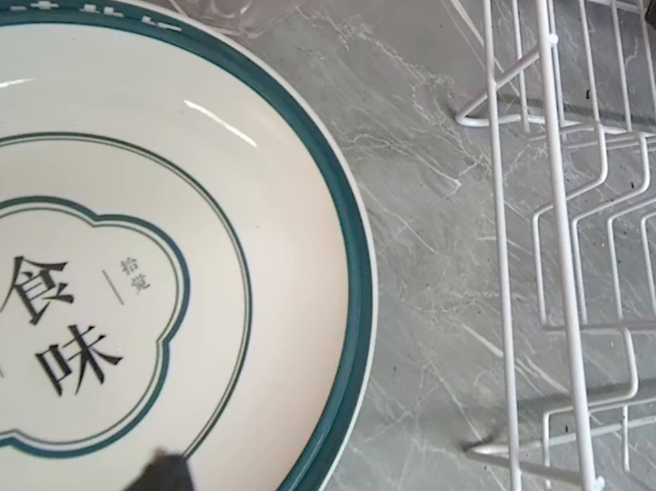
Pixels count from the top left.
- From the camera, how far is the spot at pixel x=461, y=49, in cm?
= 33.4
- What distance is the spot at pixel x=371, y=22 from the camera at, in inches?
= 12.6
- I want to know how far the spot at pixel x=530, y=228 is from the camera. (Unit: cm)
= 33.3
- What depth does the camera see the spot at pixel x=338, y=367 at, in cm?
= 25.3
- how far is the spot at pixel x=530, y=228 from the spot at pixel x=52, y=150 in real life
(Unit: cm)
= 21.8
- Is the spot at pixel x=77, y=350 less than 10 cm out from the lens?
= No.
